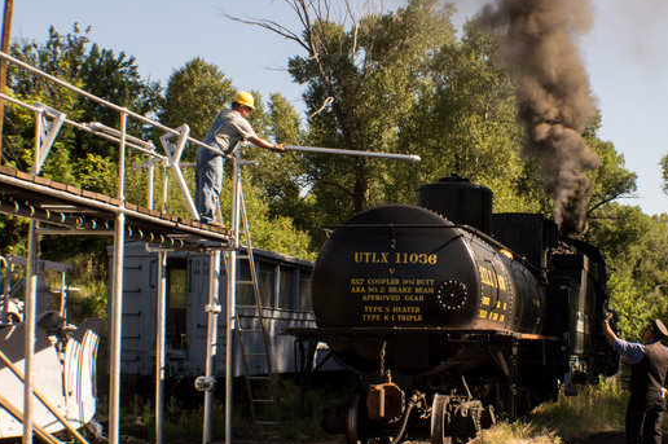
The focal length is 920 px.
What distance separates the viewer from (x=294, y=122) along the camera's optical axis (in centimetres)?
5248

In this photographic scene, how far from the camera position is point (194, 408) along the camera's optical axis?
17088mm

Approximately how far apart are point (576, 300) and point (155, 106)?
3698cm

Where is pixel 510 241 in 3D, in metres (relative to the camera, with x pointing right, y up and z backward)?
(3.14, -0.34, -16.16)

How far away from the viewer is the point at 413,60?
38.0 m

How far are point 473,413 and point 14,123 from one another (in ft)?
92.3

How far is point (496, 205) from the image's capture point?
105ft

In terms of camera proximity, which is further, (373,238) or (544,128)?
(544,128)

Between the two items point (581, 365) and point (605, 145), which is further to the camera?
point (605, 145)

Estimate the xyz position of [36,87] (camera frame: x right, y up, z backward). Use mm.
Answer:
(-11981, 5470, -39185)

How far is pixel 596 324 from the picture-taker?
2056cm

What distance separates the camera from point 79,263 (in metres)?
36.5

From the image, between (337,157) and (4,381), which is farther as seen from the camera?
(337,157)

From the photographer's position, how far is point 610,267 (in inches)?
1813

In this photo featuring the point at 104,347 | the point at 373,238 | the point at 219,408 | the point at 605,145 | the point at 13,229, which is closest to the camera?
the point at 373,238

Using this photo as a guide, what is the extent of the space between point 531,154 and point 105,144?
23.3m

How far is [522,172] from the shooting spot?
36.6 m

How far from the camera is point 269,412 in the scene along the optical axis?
16.0 meters

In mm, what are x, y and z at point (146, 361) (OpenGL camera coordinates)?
(-3229, -2444, -16506)

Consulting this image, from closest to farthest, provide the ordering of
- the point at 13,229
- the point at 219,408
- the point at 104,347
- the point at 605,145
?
the point at 219,408 < the point at 104,347 < the point at 13,229 < the point at 605,145

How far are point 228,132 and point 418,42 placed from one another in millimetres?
27209

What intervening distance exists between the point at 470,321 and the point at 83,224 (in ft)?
15.1

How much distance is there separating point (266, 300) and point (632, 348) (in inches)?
338
